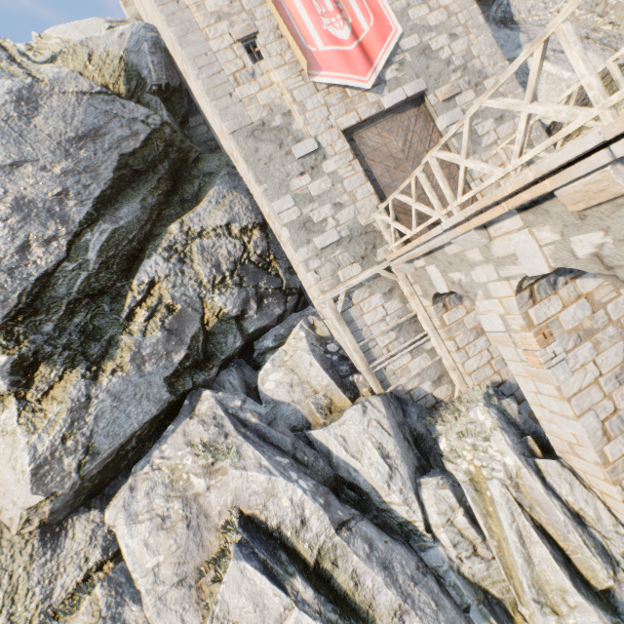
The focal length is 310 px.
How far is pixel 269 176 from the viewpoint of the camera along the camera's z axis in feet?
29.4

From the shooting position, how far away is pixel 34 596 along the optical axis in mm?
7125

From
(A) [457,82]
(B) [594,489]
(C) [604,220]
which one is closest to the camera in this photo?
(C) [604,220]

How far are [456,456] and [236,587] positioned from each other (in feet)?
18.3

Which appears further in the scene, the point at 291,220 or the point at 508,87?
the point at 508,87

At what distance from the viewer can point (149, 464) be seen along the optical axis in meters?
7.95

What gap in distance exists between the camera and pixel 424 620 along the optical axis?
5.82m

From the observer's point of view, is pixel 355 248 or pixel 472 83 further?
pixel 472 83

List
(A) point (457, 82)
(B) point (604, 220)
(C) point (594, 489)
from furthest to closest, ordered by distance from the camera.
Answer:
(A) point (457, 82) → (C) point (594, 489) → (B) point (604, 220)

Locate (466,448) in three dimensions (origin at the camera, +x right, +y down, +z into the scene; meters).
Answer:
(3.81, 3.38, 7.69)

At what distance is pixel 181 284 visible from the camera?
919cm

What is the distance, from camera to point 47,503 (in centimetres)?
739

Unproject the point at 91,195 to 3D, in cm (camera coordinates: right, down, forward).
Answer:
(-609, -322, 861)

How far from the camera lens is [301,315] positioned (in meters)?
10.9

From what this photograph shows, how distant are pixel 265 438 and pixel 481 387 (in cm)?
617

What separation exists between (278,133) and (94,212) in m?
5.62

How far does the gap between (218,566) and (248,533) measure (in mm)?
801

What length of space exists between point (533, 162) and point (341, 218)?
261 inches

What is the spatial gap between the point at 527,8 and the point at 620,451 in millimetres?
15340

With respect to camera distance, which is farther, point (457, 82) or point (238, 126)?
point (457, 82)

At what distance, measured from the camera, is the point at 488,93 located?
13.0ft

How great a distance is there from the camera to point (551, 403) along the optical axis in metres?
6.30

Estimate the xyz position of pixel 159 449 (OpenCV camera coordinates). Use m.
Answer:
(-3.95, 3.58, 8.09)
